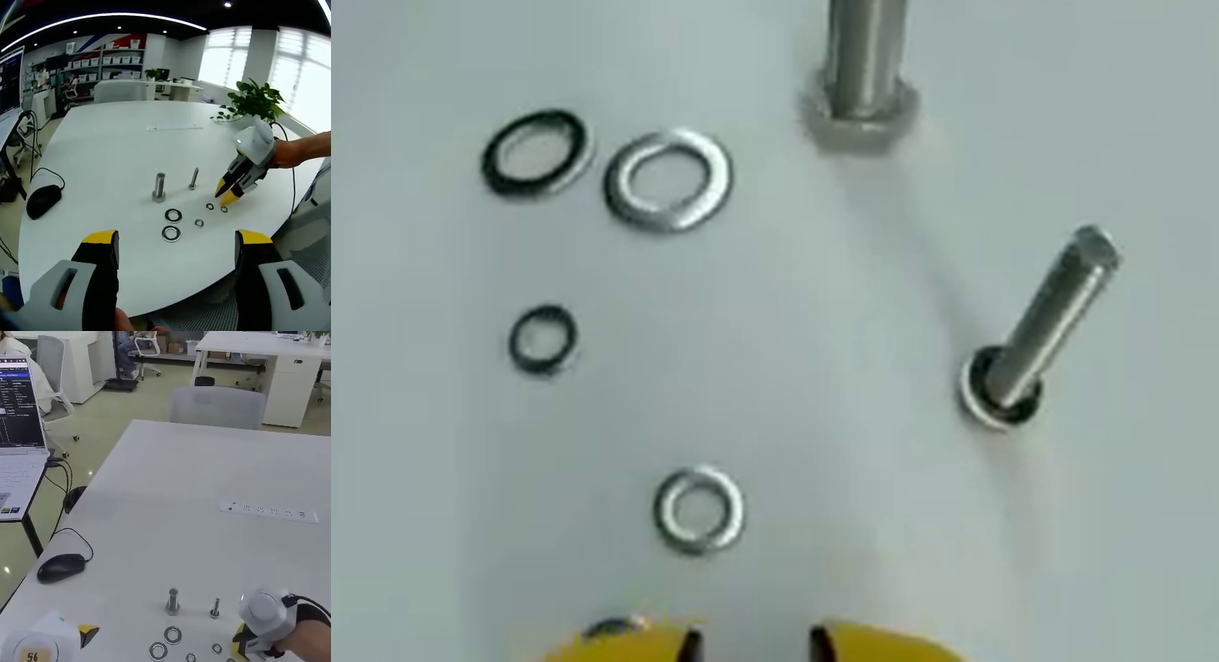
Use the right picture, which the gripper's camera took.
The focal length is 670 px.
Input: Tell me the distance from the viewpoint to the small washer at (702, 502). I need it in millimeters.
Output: 141 millimeters
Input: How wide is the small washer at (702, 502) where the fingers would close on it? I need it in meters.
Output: 0.019 meters
